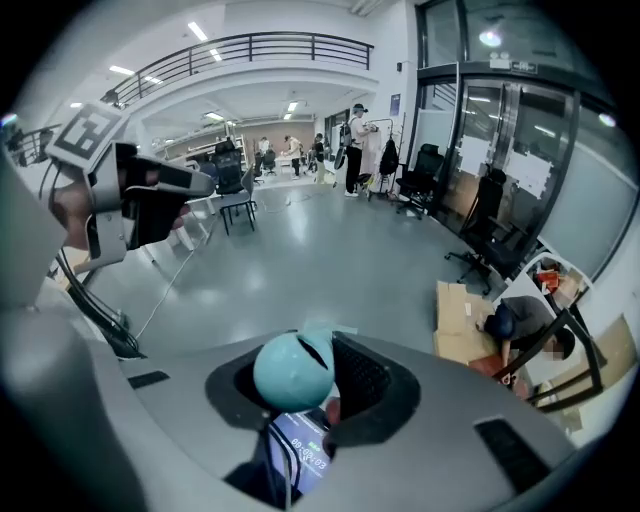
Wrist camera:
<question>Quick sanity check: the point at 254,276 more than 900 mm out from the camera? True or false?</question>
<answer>true</answer>
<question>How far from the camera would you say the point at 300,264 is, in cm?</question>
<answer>Roughly 143.5 cm from the viewpoint.</answer>
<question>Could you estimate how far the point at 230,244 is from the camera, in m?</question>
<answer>Roughly 1.665 m from the viewpoint.</answer>
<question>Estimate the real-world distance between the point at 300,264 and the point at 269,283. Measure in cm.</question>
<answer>It comes to 34.5 cm.</answer>
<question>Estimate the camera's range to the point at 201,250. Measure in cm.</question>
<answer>Looks like 158.2 cm.</answer>
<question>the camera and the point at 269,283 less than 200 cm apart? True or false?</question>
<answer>true</answer>
